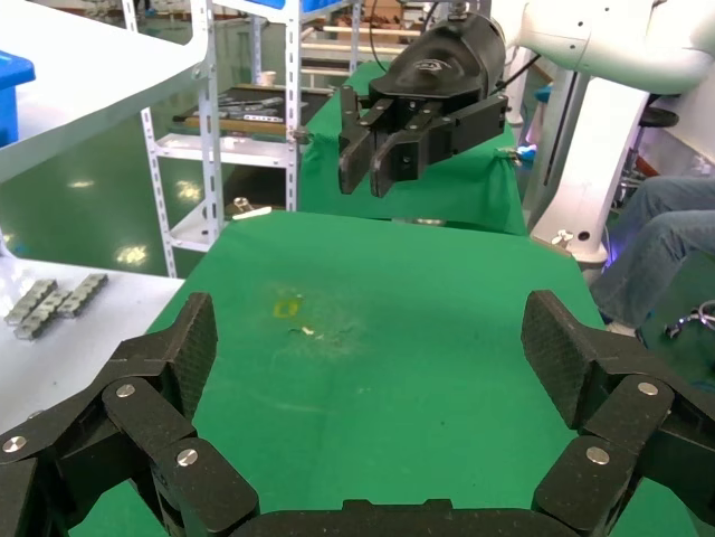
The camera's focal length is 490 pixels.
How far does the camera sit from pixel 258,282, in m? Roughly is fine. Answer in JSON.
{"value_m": 0.70}
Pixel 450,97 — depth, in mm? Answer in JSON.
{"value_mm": 332}
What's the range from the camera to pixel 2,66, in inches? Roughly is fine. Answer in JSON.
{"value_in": 13}
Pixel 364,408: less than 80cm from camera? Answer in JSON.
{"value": true}
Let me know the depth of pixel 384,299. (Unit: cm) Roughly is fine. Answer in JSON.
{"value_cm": 69}
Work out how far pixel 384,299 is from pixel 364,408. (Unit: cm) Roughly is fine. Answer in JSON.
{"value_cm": 20}
